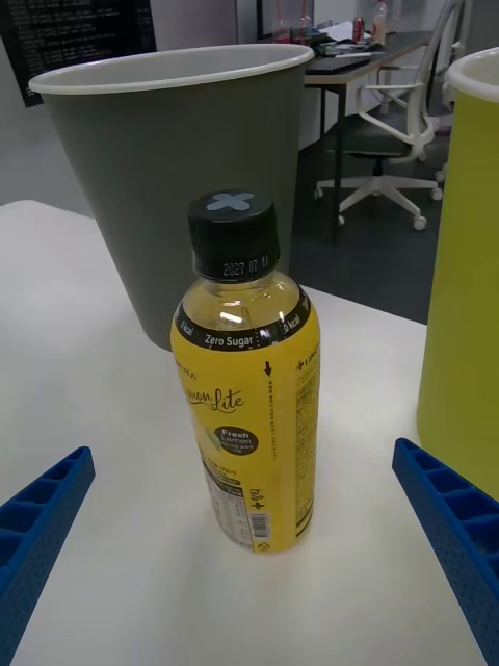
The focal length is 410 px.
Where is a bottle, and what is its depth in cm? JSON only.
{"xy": [246, 391], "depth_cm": 15.3}
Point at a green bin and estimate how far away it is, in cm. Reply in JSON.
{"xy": [467, 260], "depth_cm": 18.7}
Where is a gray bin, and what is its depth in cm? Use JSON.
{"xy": [155, 177], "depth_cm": 26.7}
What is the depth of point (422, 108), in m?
1.928
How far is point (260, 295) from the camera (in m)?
0.149
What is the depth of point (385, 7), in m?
2.161
